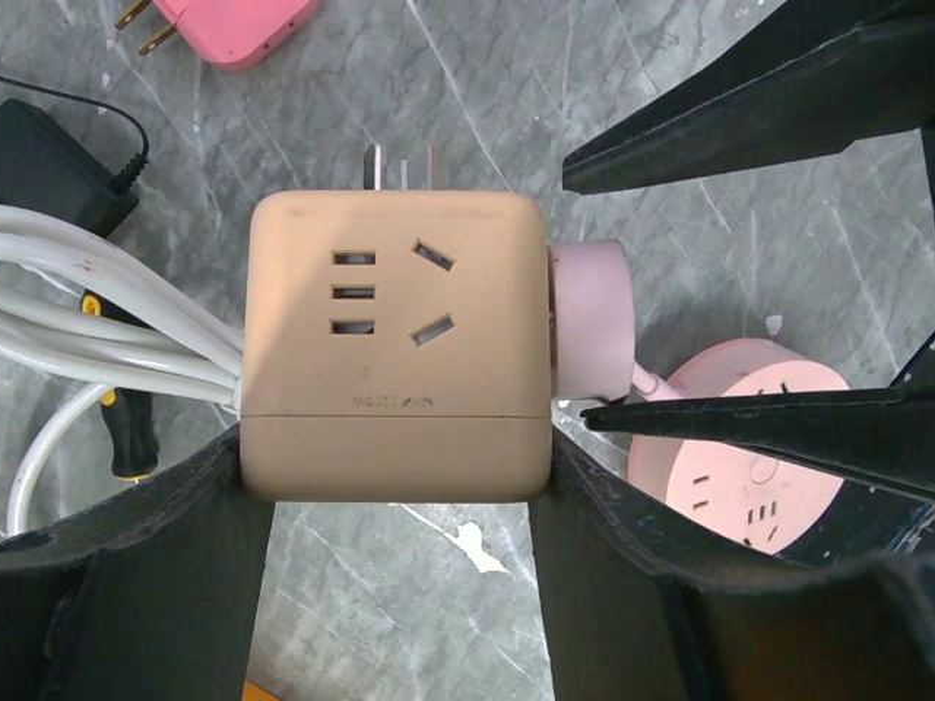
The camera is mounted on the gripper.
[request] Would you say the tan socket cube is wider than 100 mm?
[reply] No
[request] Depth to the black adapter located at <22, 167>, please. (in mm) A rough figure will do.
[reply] Around 220 mm
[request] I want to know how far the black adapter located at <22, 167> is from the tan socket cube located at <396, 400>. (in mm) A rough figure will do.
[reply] Around 192 mm
